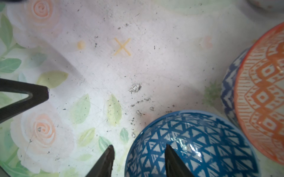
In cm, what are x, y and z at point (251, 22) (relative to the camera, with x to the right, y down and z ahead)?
(14.7, -8.9, 13.1)

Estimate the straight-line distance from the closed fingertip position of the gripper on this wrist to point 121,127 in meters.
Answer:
0.06

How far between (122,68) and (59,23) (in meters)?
0.12

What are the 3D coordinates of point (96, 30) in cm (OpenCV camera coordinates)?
(-6.3, -8.8, 14.7)

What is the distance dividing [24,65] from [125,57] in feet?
0.53

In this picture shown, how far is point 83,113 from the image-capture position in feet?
0.50

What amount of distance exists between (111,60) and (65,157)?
161 mm

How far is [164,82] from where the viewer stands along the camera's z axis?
0.14 metres

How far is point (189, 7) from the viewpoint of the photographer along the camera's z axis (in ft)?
0.45

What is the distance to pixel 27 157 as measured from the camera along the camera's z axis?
0.16 meters

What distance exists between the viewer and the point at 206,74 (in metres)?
0.14

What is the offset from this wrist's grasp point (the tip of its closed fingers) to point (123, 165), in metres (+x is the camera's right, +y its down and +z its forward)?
(-0.023, 0.051, 0.056)

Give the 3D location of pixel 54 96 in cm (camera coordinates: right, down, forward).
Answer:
(-13.2, 0.4, 15.5)

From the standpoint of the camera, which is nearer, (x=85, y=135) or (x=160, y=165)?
(x=160, y=165)

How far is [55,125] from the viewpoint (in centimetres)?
15.7

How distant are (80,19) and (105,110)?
134 mm

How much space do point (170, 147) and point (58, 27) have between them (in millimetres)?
214

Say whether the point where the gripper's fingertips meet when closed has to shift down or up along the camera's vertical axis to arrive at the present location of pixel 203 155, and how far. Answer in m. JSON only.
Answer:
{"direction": "down", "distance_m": 0.020}

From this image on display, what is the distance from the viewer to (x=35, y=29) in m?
0.15

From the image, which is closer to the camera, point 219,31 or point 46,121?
point 219,31

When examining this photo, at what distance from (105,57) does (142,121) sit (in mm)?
104

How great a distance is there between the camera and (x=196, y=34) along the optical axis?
5.37 inches

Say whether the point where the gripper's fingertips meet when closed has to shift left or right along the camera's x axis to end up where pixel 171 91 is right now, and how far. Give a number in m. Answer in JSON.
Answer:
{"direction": "right", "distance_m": 0.047}

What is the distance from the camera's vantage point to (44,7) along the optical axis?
15.2 cm

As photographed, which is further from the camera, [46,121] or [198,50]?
[46,121]
